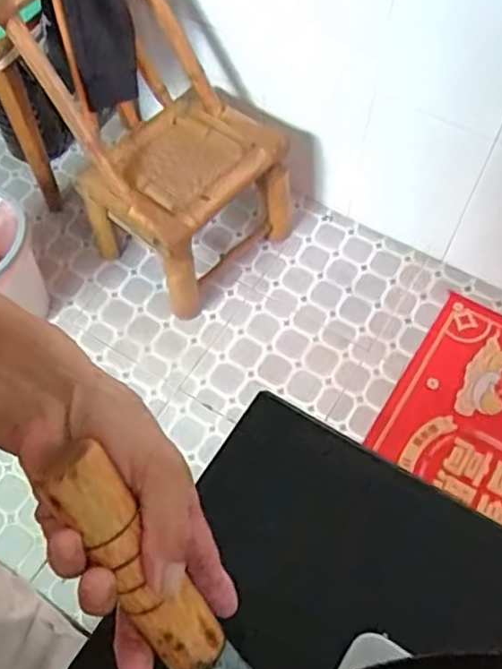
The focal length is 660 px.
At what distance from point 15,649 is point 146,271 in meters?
1.086

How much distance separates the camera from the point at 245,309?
1.484 meters

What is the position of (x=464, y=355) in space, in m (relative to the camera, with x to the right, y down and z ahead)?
(0.458, 0.045, 1.440)

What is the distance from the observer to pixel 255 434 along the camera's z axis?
1.839 ft

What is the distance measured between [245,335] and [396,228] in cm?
46.4

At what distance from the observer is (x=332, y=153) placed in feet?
5.114

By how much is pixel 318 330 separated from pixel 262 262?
0.212m

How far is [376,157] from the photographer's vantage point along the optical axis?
5.042ft

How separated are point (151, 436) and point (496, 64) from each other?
3.949ft

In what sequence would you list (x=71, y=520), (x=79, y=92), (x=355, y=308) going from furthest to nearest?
1. (x=355, y=308)
2. (x=79, y=92)
3. (x=71, y=520)

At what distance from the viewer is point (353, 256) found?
1.585 m

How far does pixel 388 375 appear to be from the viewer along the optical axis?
1427mm

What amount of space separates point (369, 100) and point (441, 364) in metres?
0.586

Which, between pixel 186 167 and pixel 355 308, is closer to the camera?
pixel 186 167

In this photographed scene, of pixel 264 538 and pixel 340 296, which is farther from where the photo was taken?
pixel 340 296

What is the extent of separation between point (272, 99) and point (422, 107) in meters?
0.312

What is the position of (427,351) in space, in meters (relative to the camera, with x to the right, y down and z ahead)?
(0.380, 0.038, 1.448)

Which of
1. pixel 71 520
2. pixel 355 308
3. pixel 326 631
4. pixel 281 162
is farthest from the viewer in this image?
pixel 355 308

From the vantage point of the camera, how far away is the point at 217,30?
4.351 feet

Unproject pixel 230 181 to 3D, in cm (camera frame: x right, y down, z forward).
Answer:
(-4.0, -29.4, 127.9)

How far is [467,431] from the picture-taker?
53.48 inches

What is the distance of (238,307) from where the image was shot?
4.862 feet

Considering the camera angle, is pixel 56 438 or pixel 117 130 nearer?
pixel 56 438
